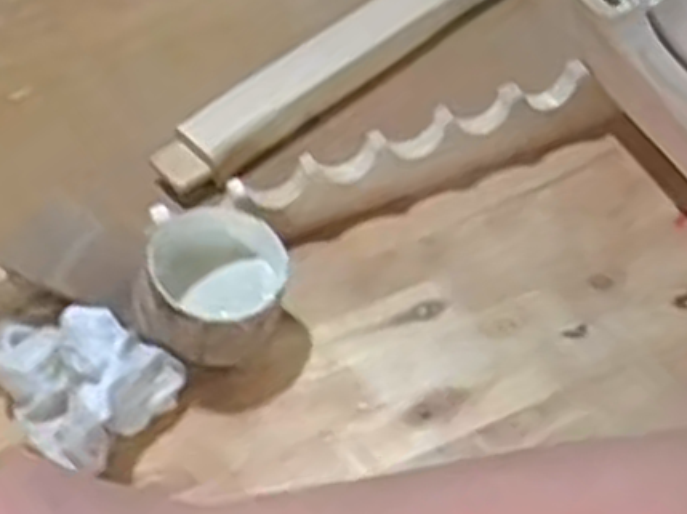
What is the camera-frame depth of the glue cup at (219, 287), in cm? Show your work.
Edge pixels: (209, 205), (209, 368)
Real size across the view ≈ 9.7 cm
Size in pixels = 368 - 205 = 163 px
Focal length ≈ 1090 px
Depth = focal length × real size / size in pixels = 1090 × 9.7 / 163 = 64.9 cm
